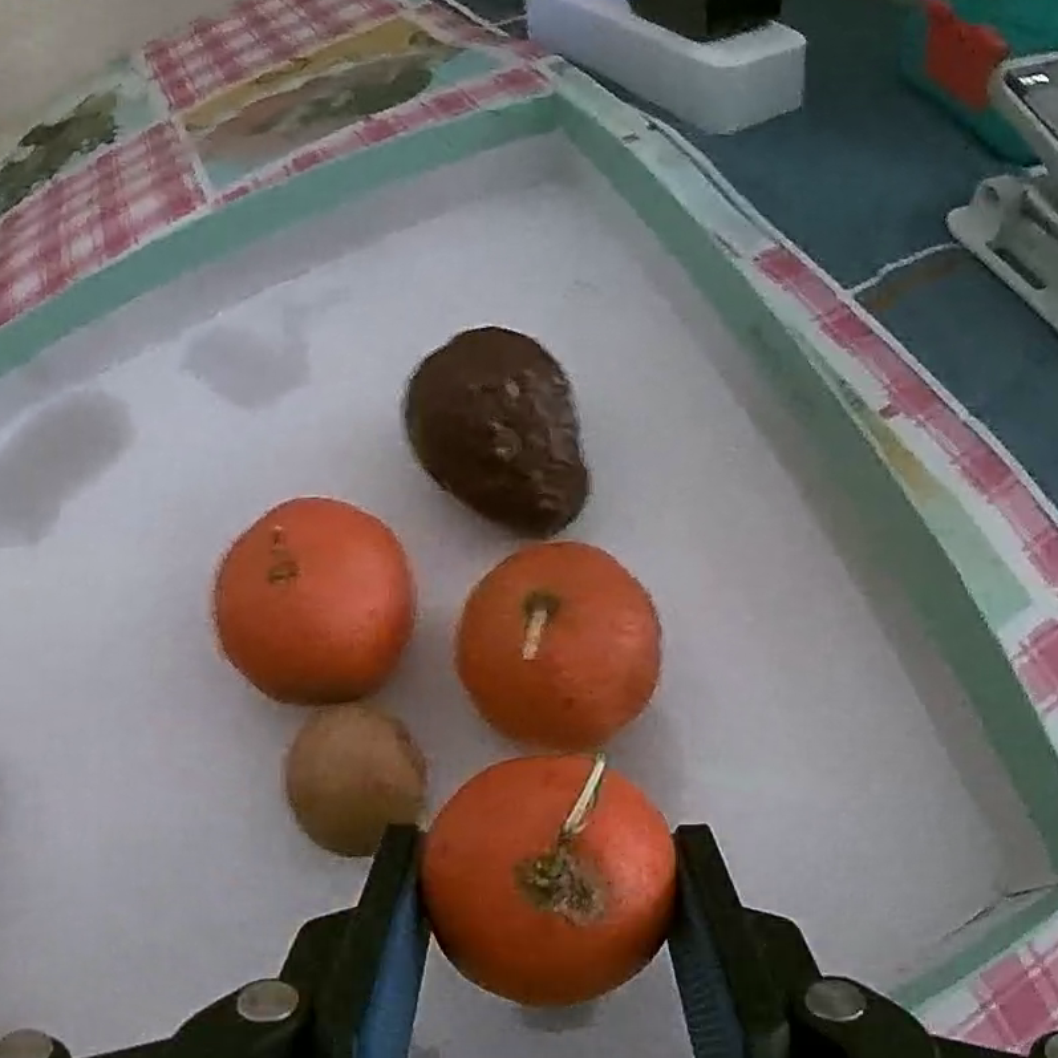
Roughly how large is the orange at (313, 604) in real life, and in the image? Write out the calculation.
Actual size ≈ 3.8 cm
Edge pixels: (313, 497), (313, 704)
Apparent size = 704 − 497 = 207 px
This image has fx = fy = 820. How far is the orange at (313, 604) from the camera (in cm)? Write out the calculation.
Depth = focal length × actual size ÷ apparent size = 820 × 3.8 ÷ 207 = 15.1 cm
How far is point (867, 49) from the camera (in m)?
0.26
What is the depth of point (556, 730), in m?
0.14
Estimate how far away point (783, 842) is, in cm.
14.5
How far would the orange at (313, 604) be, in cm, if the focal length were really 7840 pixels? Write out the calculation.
Depth = focal length × actual size ÷ apparent size = 7840 × 3.8 ÷ 207 = 143.9 cm
